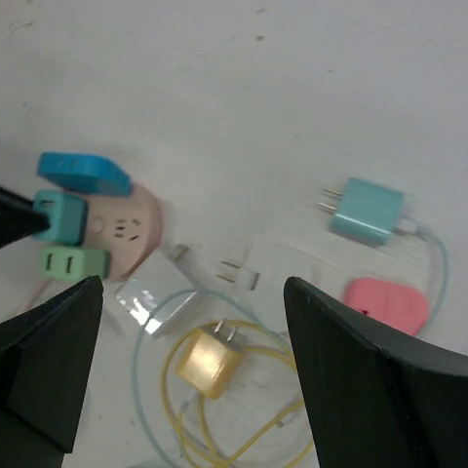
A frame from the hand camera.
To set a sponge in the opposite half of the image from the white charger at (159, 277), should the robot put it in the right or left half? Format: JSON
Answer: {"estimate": "right"}
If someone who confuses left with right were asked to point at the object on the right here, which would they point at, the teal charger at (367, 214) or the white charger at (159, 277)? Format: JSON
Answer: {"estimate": "the white charger"}
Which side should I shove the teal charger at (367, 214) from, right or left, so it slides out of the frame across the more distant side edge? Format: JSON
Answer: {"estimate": "right"}
